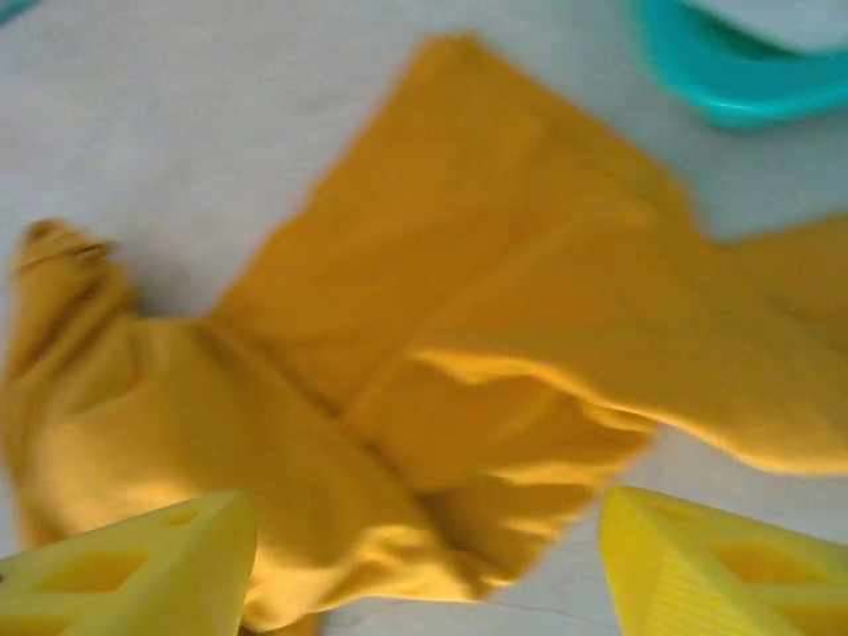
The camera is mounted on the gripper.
| the yellow cloth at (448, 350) depth along approach from the fingertips (inches) | 5.7 |
| left or right from the jaws to the yellow cloth | right |
